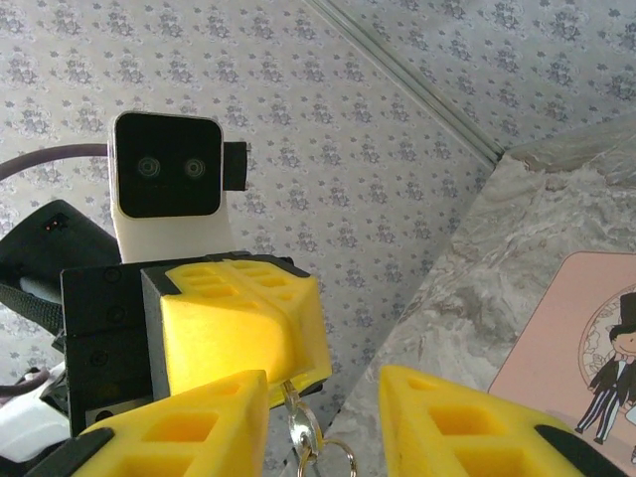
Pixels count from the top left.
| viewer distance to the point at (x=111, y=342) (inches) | 5.8 |
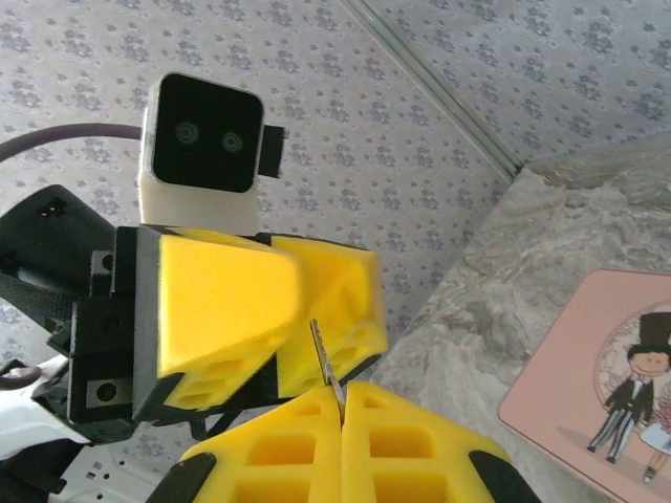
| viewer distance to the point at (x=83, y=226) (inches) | 8.0 |
